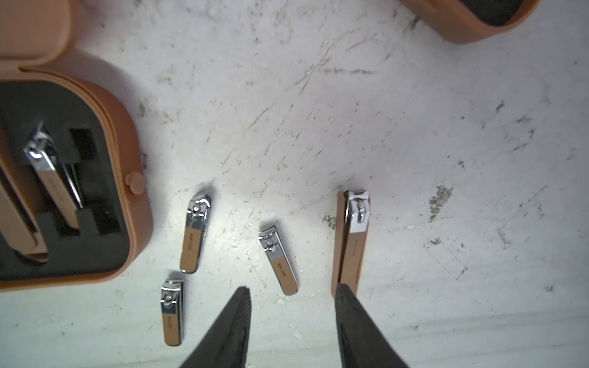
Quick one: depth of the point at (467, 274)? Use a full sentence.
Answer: Along the camera's viewing axis, the point at (467, 274) is 0.177 meters out.
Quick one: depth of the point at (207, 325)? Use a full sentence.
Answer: Along the camera's viewing axis, the point at (207, 325) is 0.160 meters out.
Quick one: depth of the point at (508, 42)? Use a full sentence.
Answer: Along the camera's viewing axis, the point at (508, 42) is 0.134 meters out.
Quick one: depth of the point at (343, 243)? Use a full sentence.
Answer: Along the camera's viewing axis, the point at (343, 243) is 0.143 meters out.
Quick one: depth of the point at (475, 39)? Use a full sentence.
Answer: Along the camera's viewing axis, the point at (475, 39) is 0.121 meters out.
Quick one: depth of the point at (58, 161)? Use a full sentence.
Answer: Along the camera's viewing axis, the point at (58, 161) is 0.109 meters out.
